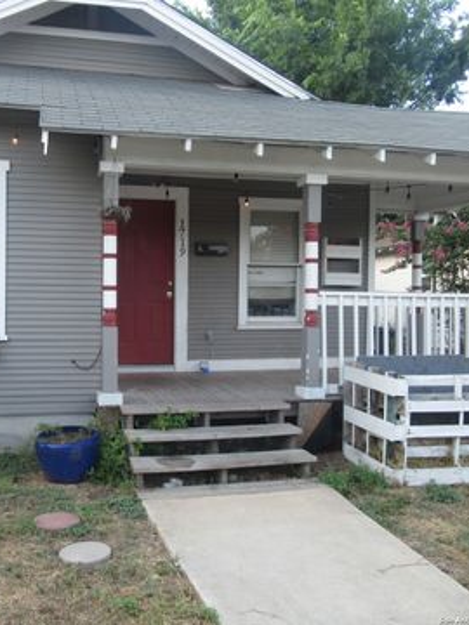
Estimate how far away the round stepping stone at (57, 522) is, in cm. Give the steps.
Endpoints: (35, 523), (80, 518)
Actual size ~ 30.8 cm
Size in the image = sqrt((80 - 35)**2 + (523 - 518)**2) = 45 px
Focal length ~ 610 px
Depth = focal length * actual size / size in the image = 610 * 30.8 / 45 = 417.5 cm
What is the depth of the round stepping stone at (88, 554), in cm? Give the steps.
Endpoints: (58, 552), (111, 552)
Actual size ~ 32.0 cm
Size in the image = 111 - 58 = 53 px
Depth = focal length * actual size / size in the image = 610 * 32.0 / 53 = 368.3 cm
